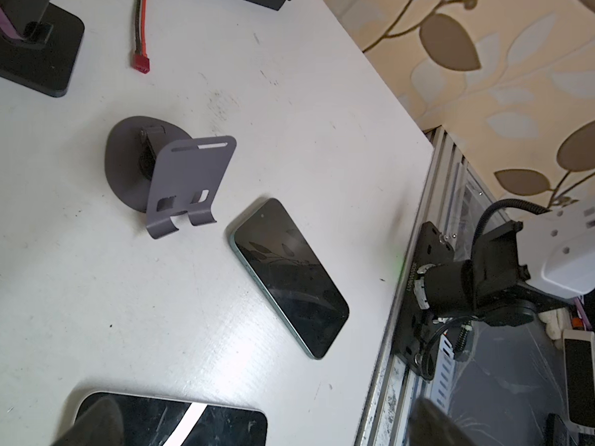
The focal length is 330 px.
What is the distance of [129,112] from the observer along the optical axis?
27.1cm

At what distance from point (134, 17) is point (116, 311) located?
24.8 cm

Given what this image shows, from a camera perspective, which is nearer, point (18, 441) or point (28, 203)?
point (18, 441)

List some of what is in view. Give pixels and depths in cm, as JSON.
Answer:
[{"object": "empty grey stand", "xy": [172, 172], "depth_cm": 21.7}]

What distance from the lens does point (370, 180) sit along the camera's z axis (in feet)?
1.502

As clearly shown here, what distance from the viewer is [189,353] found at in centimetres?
25.4

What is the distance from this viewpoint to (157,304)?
247 mm

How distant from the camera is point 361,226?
42.3 cm

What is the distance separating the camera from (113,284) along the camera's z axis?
231 millimetres

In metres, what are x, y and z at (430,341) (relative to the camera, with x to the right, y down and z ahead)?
(0.155, 0.132, 0.410)

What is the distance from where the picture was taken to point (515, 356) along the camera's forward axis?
22.59 inches

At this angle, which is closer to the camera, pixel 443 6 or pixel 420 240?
pixel 420 240

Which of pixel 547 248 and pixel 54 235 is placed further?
pixel 547 248

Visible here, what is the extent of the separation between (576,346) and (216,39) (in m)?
0.775

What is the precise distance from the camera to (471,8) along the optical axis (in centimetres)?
50.9

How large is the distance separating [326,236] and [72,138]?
0.843 feet

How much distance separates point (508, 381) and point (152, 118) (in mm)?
599

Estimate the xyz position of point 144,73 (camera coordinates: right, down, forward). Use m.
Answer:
(-0.138, -0.125, 0.289)
